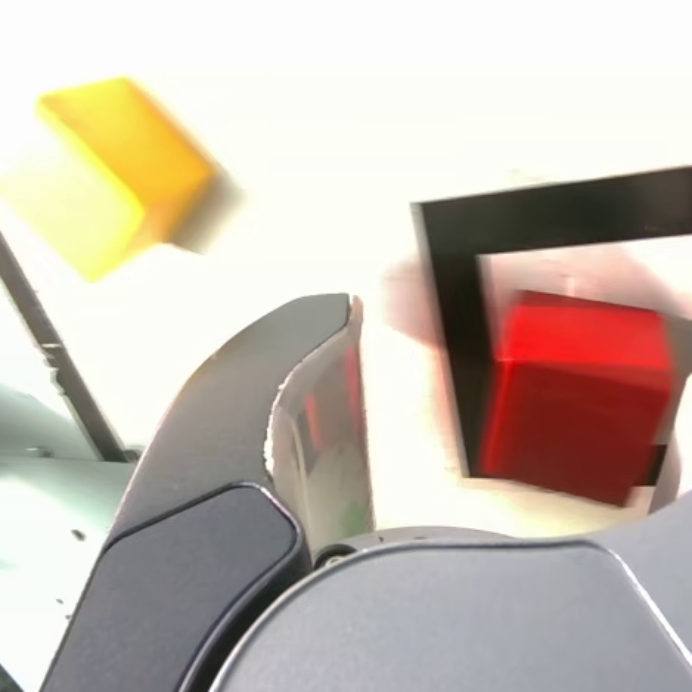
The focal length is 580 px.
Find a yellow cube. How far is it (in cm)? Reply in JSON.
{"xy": [111, 180], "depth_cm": 15.2}
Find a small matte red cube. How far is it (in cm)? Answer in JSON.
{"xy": [583, 379], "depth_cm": 13.7}
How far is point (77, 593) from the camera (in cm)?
39.1
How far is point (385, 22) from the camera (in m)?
0.15
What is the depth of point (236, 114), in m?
0.17
